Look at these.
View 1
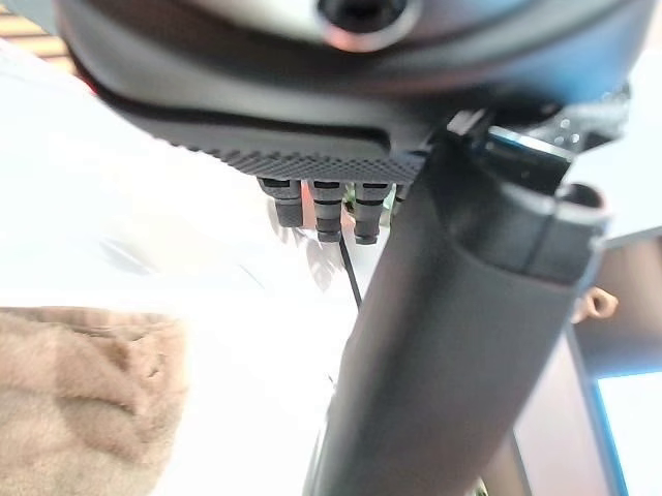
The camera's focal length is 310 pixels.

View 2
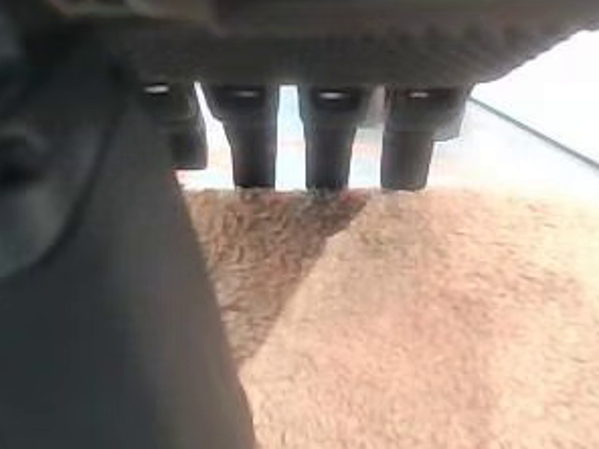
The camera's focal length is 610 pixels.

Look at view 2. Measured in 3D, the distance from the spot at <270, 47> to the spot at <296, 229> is 7.5 cm.
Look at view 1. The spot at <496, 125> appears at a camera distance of 5.1 cm.
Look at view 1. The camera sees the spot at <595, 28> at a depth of 4.0 cm.
